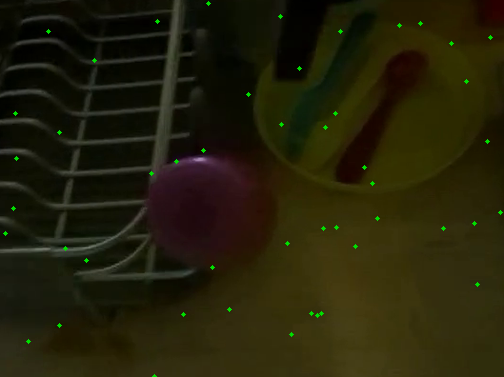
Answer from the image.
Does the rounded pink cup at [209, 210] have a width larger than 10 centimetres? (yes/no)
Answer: no
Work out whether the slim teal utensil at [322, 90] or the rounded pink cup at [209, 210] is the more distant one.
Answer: slim teal utensil
